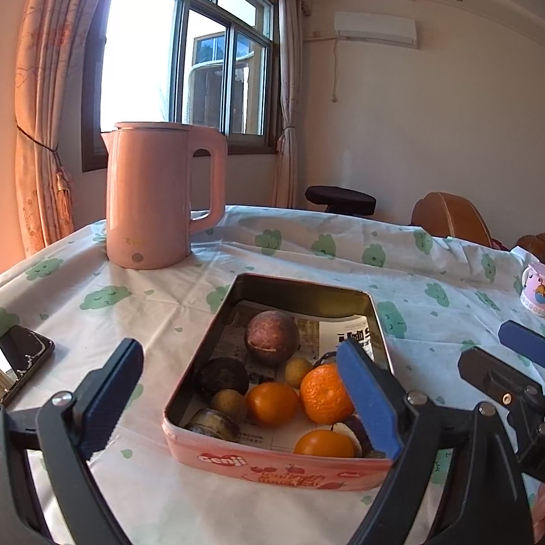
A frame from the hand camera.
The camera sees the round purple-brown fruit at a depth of 219 mm.
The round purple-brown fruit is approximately 47 mm in width.
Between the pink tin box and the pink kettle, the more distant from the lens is the pink kettle.
